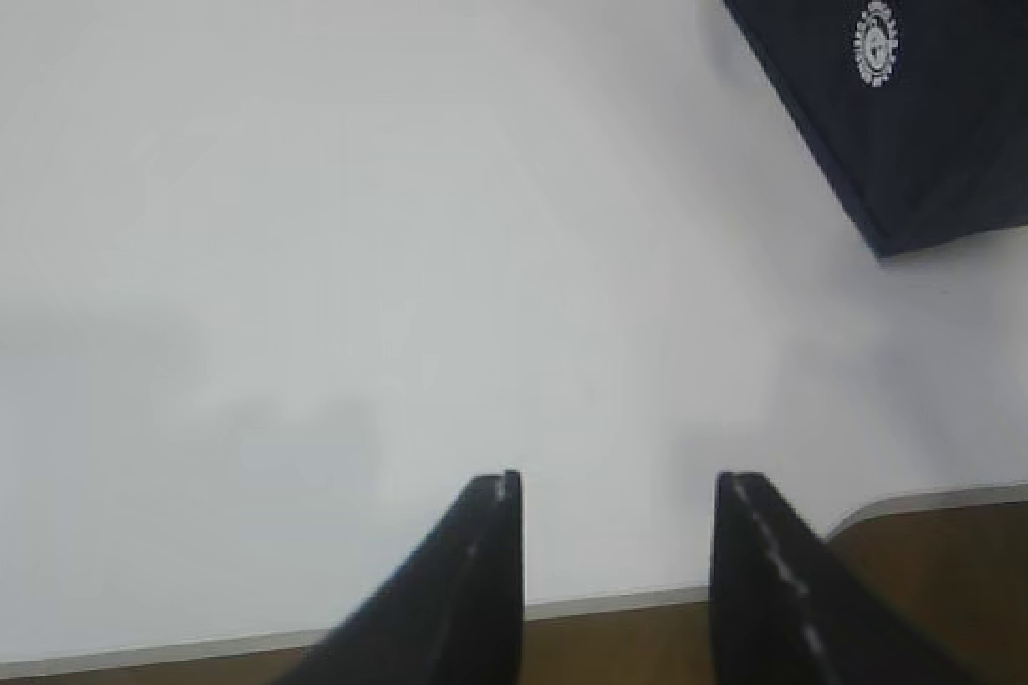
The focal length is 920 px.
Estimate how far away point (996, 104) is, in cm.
31.7
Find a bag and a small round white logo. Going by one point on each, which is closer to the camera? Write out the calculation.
Bag: pixel (961, 64), depth: about 32.0 cm
Small round white logo: pixel (870, 44), depth: about 36.1 cm
Compare the depths: 32.0 < 36.1
Closer to the camera: bag
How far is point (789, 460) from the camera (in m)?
0.34
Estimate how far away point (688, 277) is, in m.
0.39
